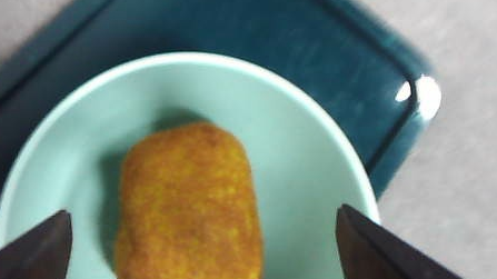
I need the distance from the fingertips to the golden-brown fruit.
A. 1.4 cm
B. 2.1 cm
C. 4.8 cm
D. 3.2 cm
C
